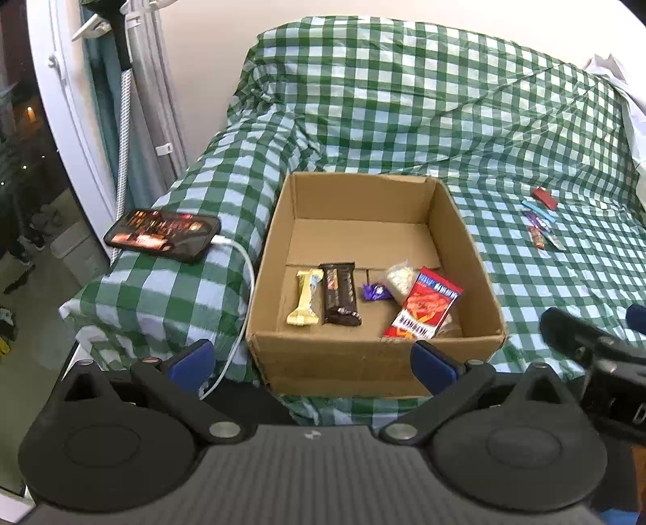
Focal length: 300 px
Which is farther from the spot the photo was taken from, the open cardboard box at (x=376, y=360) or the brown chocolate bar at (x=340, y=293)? Comparing how far the open cardboard box at (x=376, y=360) and the brown chocolate bar at (x=340, y=293) are from the camera, the farther is the brown chocolate bar.
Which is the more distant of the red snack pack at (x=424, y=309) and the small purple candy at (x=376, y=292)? Of the red snack pack at (x=424, y=309) and the small purple candy at (x=376, y=292), the one farther from the camera is the small purple candy.
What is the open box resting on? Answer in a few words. A green-and-white checked cover
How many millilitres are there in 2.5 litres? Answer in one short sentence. There are 2,500 millilitres in 2.5 litres.
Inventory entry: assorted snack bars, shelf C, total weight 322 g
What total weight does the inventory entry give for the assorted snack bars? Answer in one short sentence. The entry gives a total weight of 322 g.
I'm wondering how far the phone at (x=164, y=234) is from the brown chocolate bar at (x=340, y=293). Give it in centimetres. As the crow flies, the brown chocolate bar at (x=340, y=293) to the phone at (x=164, y=234) is 25.2 cm.
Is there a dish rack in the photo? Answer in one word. No
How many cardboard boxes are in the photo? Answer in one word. One
